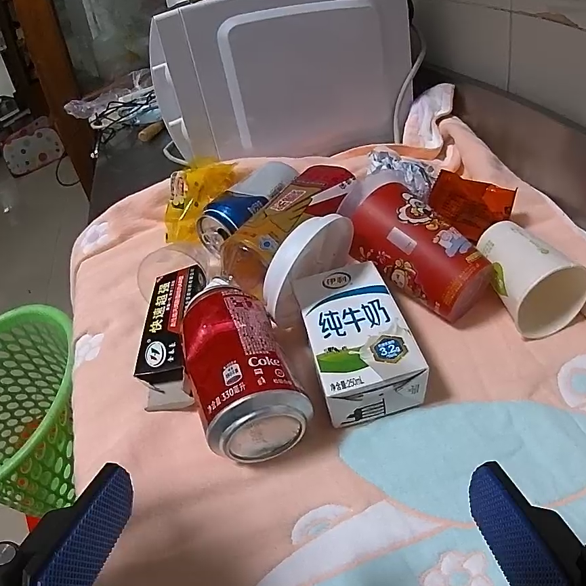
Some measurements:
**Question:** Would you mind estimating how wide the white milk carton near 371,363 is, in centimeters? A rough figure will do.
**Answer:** ~6cm

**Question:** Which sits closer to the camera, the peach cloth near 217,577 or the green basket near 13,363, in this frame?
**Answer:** the peach cloth

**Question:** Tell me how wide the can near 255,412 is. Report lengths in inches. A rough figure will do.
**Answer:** ~2in

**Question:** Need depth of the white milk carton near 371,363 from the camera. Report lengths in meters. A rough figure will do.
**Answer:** ~0.24m

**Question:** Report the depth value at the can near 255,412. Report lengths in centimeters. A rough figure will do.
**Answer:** ~22cm

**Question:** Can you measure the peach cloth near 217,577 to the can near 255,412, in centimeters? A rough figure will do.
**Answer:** ~10cm

